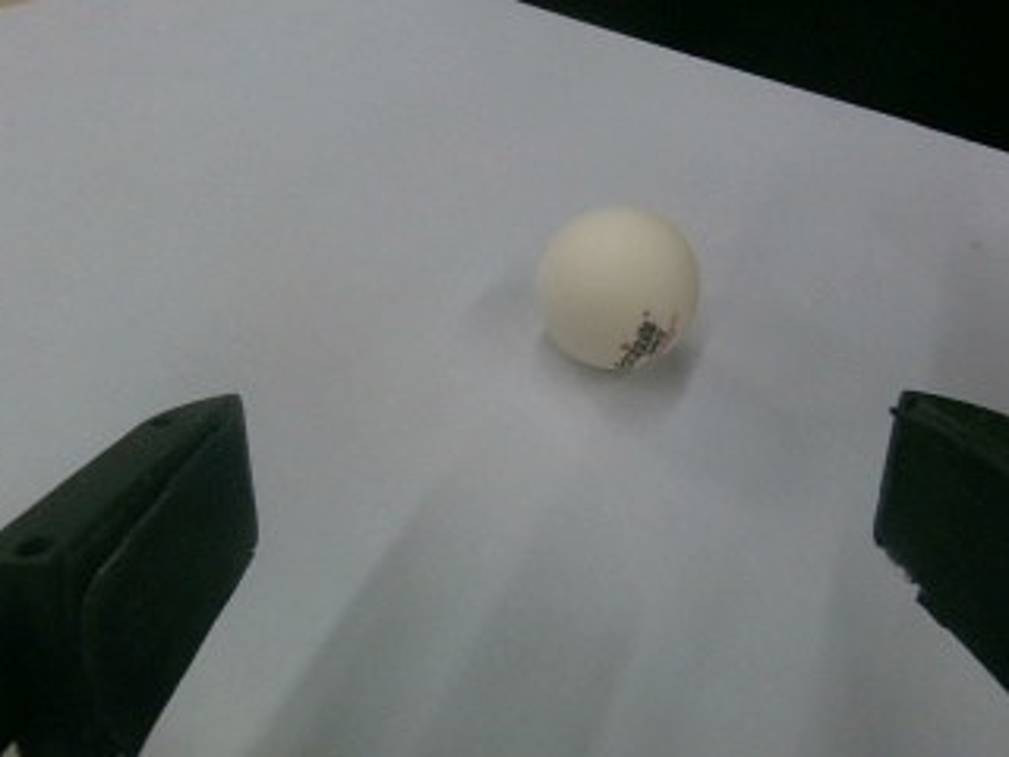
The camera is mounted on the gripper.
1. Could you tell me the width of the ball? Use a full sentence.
The estimated width of the ball is 37 mm.
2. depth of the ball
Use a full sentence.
Measured from the camera, the ball is 151 mm away.
